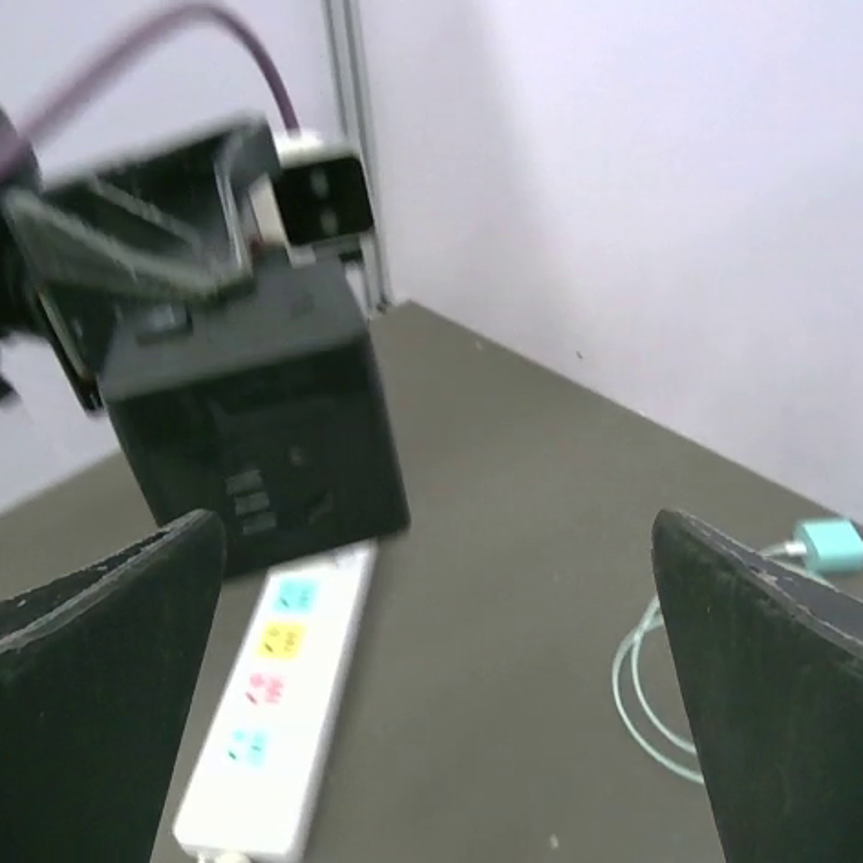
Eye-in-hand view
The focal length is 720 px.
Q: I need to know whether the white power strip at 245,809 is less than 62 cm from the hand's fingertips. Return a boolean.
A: True
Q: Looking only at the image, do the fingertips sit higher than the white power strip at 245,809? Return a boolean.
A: True
